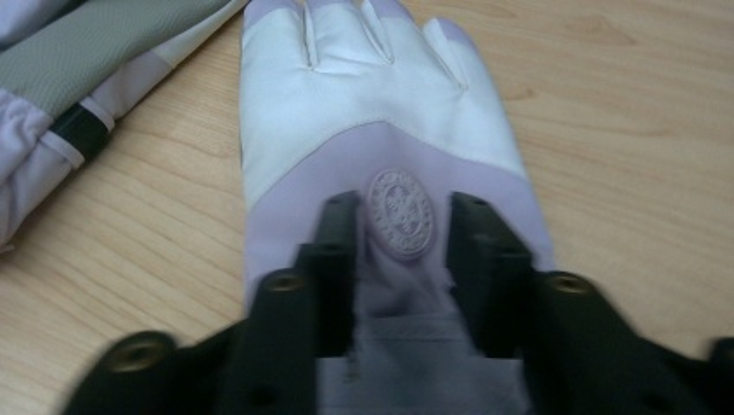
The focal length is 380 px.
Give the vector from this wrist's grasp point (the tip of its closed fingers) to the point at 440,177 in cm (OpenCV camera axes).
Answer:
(1.4, -1.6, 0.2)

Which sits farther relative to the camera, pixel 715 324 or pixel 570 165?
pixel 570 165

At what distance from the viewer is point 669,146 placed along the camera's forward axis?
174mm

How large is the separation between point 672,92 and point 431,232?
17.6 cm

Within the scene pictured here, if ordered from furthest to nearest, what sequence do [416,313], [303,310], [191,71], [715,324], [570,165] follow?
[191,71], [570,165], [715,324], [416,313], [303,310]

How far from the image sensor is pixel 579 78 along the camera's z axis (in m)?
0.20

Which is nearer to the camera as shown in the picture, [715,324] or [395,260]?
[395,260]

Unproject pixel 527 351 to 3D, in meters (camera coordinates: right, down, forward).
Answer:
(0.029, 0.027, 0.069)

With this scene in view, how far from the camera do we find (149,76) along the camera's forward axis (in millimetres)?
176

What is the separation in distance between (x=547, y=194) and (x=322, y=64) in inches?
4.23

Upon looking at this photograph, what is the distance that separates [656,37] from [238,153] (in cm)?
23.8

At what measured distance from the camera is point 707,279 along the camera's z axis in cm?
14.4

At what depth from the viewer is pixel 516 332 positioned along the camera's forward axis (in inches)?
2.91

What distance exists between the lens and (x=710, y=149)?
174 mm

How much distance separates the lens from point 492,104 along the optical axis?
5.48 inches

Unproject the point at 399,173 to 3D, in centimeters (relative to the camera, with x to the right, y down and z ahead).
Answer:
(0.9, -1.0, 10.9)

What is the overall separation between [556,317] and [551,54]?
0.19m

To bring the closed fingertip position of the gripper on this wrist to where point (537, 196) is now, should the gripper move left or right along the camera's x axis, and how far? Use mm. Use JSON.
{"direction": "right", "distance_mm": 64}

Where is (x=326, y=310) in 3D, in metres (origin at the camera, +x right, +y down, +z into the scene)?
(-0.008, 0.020, 0.073)

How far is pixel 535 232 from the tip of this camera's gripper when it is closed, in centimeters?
4.4

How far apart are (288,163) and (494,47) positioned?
15.1 centimetres

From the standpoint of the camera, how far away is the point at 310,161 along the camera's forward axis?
0.361 feet

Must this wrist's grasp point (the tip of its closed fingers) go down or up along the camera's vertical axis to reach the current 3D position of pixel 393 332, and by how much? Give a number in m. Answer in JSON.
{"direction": "down", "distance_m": 0.025}

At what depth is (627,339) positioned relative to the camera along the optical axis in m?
0.06

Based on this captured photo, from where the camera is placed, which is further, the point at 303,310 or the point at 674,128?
the point at 674,128

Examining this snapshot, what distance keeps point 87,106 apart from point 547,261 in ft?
0.61

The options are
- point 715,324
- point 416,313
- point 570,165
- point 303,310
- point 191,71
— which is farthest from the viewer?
point 191,71
